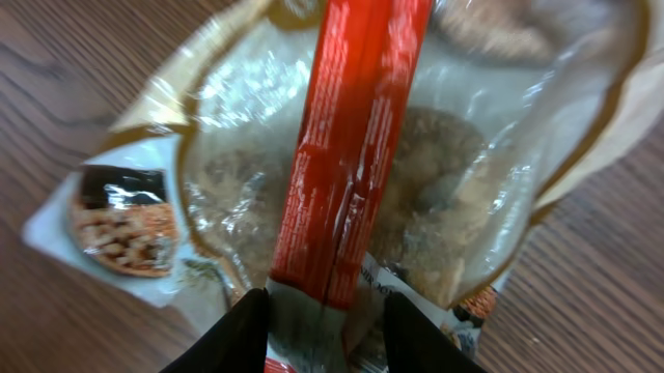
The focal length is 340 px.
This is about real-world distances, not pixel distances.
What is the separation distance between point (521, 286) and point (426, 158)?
2.39 inches

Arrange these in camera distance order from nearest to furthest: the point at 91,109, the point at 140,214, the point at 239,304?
1. the point at 239,304
2. the point at 140,214
3. the point at 91,109

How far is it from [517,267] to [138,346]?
0.162 meters

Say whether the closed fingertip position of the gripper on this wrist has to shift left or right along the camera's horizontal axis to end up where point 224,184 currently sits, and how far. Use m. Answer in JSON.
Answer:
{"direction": "left", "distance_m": 0.033}

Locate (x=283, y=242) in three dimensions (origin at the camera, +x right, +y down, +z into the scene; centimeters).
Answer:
(-1.3, 1.6, 9.5)

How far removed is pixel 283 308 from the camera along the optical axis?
94 mm

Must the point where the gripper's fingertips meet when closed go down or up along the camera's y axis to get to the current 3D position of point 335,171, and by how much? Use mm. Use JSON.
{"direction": "up", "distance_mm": 39}

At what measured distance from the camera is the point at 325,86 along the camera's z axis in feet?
0.308

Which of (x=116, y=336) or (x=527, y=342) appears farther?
(x=116, y=336)

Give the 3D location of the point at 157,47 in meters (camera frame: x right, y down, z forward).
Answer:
(-0.074, -0.060, 0.144)

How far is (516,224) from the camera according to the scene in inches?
4.02

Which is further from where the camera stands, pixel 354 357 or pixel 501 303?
pixel 501 303

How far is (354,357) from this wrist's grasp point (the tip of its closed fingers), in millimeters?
18

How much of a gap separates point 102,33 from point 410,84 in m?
0.144

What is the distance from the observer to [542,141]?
0.098 meters

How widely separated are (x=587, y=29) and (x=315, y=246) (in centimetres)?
9.3

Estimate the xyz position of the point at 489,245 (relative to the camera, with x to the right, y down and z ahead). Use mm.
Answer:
(48, 18, 101)

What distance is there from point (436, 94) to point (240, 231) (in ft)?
0.233

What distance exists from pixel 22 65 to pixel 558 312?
252mm

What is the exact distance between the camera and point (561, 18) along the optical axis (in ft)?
0.291

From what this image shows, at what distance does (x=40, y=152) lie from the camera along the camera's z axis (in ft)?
0.523

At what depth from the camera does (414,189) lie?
0.098 meters

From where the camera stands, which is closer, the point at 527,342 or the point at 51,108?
the point at 527,342

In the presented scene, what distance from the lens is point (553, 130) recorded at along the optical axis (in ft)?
0.318

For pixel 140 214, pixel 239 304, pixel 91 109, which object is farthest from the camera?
pixel 91 109

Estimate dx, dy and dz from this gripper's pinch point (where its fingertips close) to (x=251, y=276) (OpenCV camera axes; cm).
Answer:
(-2.3, -0.8, 0.5)

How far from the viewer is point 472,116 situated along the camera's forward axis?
97 mm
